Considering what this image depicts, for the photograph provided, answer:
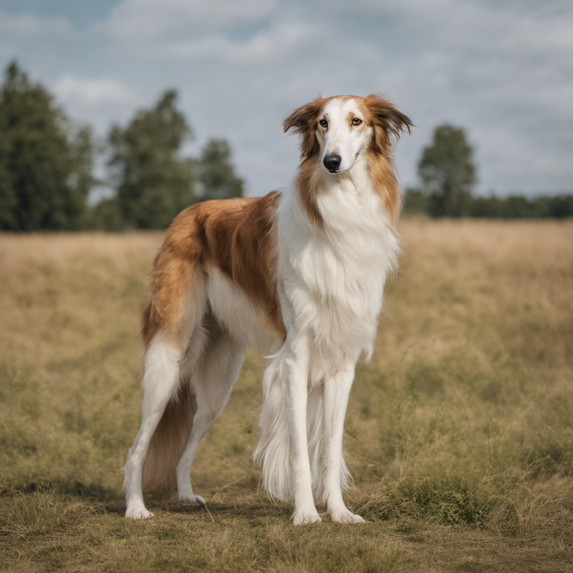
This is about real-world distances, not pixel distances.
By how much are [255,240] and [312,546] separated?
2.26 meters

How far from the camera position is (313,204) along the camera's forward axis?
3.94 meters

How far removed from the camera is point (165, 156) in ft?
139

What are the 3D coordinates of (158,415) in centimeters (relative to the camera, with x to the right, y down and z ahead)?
(-105, 105, 482)

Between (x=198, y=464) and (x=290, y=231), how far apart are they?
117 inches

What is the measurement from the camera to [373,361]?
8.48m

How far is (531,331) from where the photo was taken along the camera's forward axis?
10.1m

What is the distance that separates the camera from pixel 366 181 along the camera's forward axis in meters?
3.93

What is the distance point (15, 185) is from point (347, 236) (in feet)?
112

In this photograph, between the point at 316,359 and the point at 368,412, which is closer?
the point at 316,359

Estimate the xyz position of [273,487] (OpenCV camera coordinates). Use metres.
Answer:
(-0.09, 1.41, 4.18)

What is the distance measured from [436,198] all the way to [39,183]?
25877 millimetres

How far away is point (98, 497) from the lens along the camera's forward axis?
502cm

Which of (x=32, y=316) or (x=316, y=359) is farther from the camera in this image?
(x=32, y=316)

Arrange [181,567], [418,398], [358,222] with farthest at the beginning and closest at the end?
1. [418,398]
2. [358,222]
3. [181,567]

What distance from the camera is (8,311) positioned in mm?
12883

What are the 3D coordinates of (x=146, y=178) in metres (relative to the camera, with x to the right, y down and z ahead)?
(-9.72, -7.54, 41.22)

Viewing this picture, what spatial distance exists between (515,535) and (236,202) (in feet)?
10.8

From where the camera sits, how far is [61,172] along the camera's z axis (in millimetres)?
35219

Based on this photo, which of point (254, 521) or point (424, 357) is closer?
point (254, 521)

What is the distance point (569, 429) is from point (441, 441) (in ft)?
4.50

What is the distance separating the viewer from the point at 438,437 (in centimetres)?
510

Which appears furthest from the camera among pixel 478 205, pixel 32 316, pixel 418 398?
pixel 478 205
